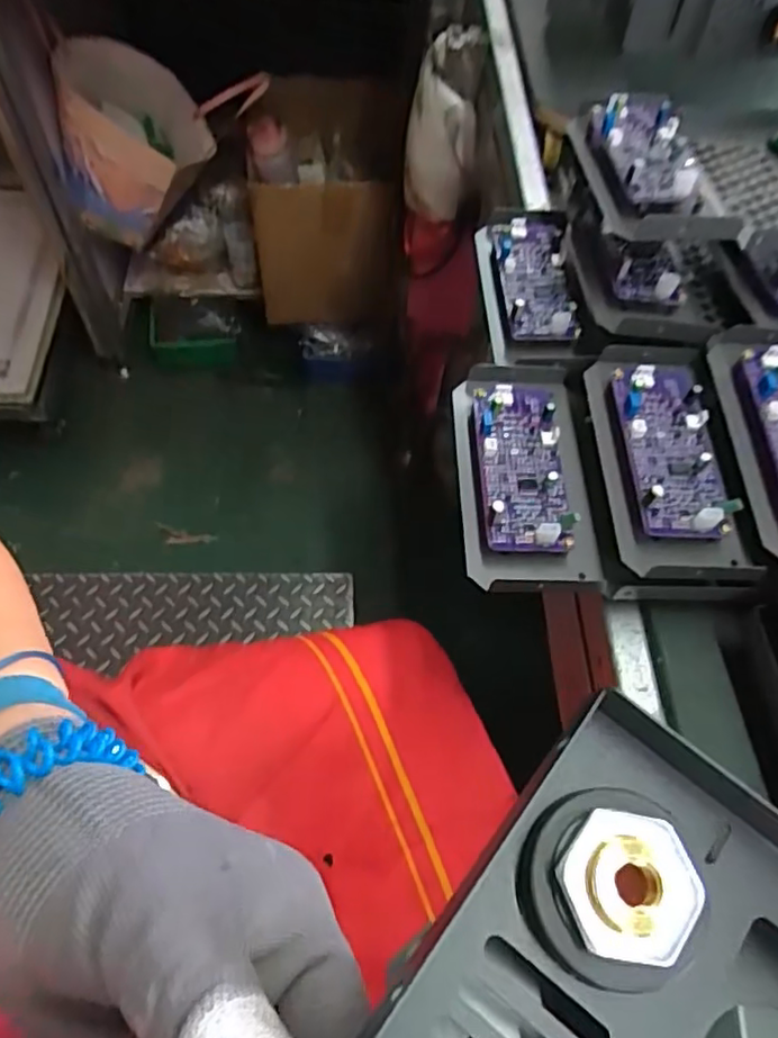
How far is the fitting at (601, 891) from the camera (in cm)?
14.2
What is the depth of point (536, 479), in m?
0.39
